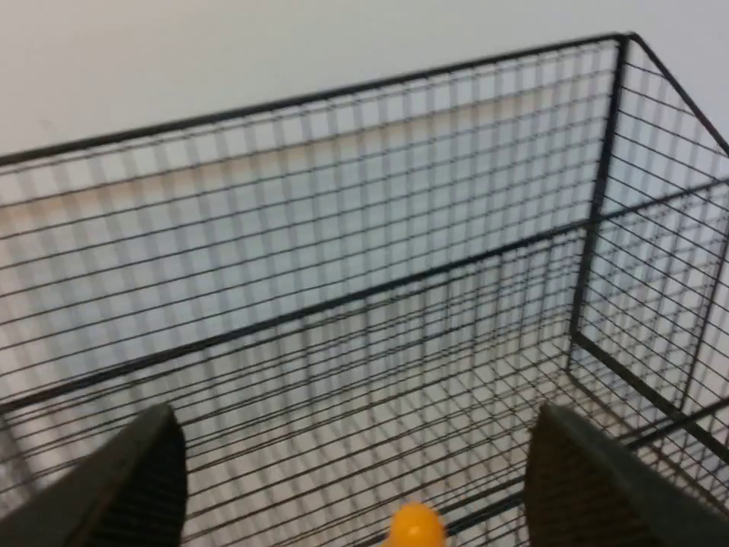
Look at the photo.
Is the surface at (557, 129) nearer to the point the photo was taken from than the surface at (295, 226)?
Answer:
no
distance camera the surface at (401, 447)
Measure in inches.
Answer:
17.9
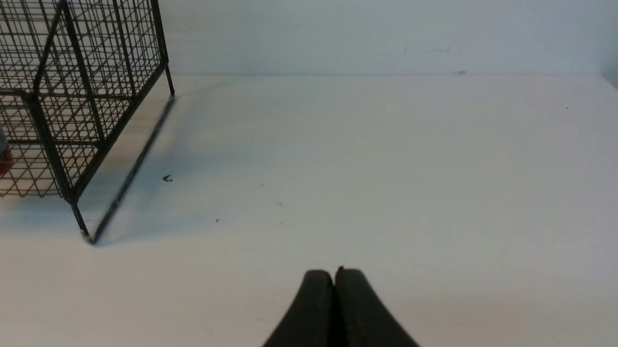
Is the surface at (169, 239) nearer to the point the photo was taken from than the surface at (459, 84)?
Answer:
yes
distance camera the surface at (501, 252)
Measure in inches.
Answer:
13.5
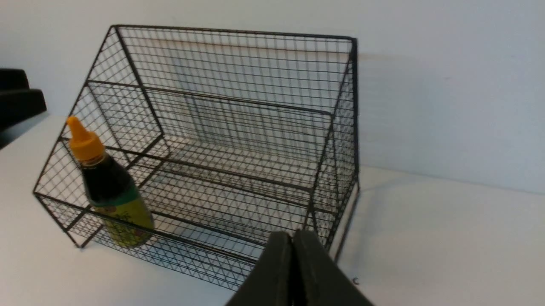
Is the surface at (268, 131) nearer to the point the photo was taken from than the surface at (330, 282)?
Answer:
no
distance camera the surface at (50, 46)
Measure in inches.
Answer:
29.8
